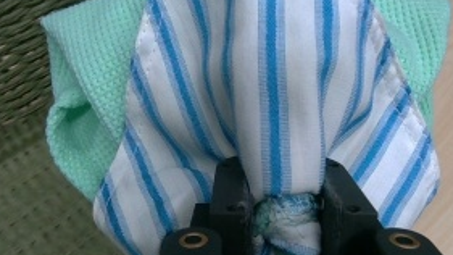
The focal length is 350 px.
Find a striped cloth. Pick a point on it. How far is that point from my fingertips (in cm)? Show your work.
Where the fingertips would meet: pixel (276, 186), depth ≈ 11.4 cm
Striped cloth: pixel (266, 83), depth ≈ 8.5 cm
Ahead = object depth - fingertip depth = 8.5 - 11.4 = -2.9 cm
Right of the fingertips ≈ -0.5 cm
Down from the fingertips ≈ -2.7 cm
Straight-line distance = √(ahead² + right² + down²) = √((-2.9)² + (-0.5)² + (-2.7)²) = 4.0 cm
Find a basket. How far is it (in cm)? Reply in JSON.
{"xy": [5, 241], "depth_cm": 27.4}
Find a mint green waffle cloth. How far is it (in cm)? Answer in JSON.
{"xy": [91, 29], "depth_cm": 12.2}
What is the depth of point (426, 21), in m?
0.13
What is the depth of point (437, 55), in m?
0.12
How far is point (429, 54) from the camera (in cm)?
12.6
